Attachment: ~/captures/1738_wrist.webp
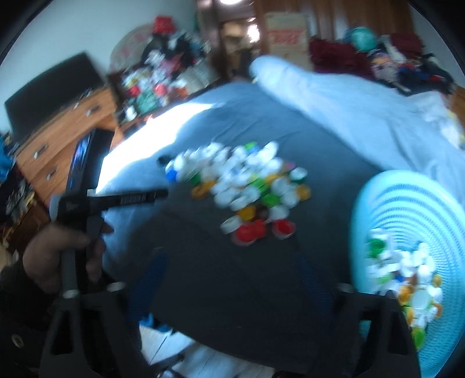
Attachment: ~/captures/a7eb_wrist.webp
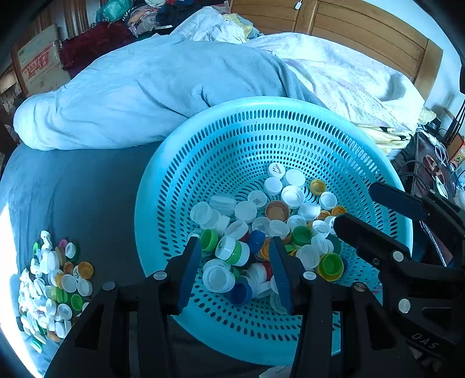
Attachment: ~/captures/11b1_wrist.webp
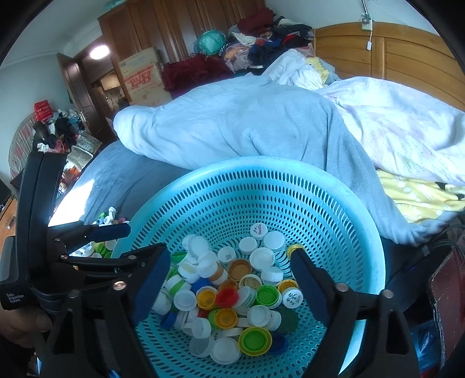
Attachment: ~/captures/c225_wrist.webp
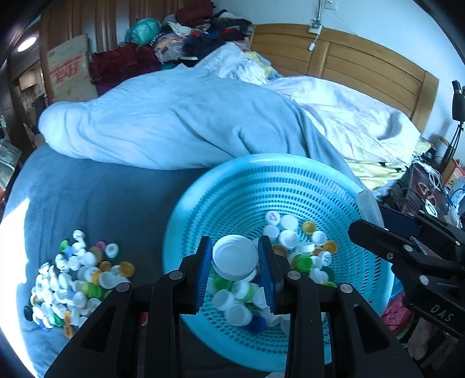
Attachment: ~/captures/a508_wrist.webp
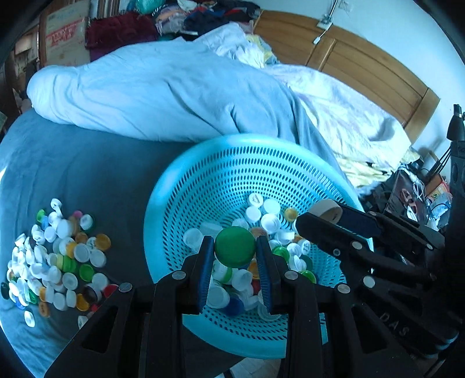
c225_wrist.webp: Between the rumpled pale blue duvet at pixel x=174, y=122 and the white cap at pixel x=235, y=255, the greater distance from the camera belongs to the rumpled pale blue duvet.
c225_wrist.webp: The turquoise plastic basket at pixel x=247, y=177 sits 13.3 inches from the camera.
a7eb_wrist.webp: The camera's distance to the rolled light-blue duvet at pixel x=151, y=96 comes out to 14.2 inches.
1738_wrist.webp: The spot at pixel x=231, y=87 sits 42.8 inches from the camera.
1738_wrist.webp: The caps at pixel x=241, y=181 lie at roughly 13.2 inches from the camera.
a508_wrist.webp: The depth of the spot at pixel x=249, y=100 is 17.5 inches.
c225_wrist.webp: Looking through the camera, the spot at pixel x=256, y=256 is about 4.6 inches away.
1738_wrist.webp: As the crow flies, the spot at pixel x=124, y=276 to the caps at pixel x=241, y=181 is 11.0 inches.
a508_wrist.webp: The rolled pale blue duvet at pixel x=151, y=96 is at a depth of 18.0 inches.
